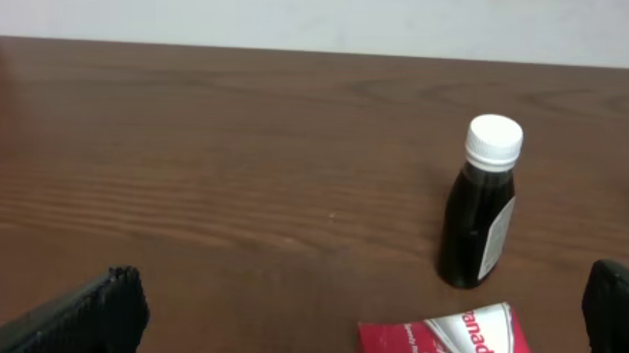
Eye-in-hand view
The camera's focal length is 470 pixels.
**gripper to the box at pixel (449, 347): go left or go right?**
right

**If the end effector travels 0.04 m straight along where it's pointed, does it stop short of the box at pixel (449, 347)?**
yes

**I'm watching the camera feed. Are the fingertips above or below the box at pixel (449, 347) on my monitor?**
above

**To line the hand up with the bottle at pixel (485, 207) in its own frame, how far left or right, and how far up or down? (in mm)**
right 77 mm, down 91 mm

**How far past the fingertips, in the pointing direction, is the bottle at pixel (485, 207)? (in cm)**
15.0 cm

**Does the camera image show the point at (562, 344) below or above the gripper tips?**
below

